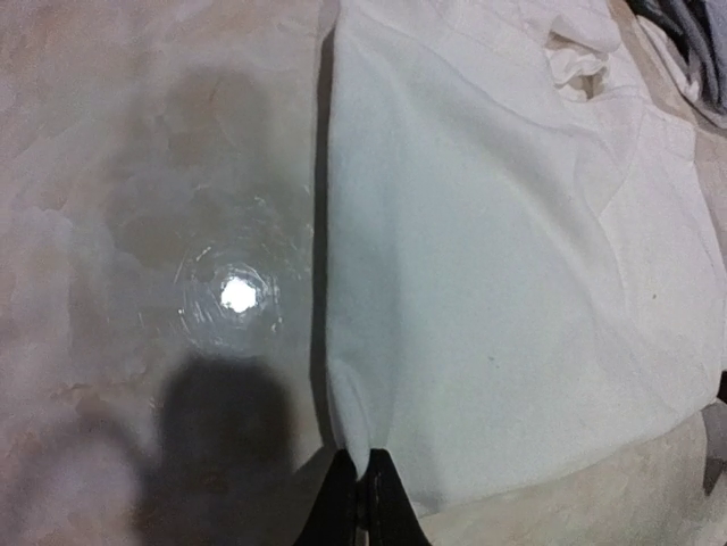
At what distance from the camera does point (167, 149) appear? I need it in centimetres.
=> 11.2 centimetres
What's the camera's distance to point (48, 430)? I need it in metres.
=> 0.081 metres
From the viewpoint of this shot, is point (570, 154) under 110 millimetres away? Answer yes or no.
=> no
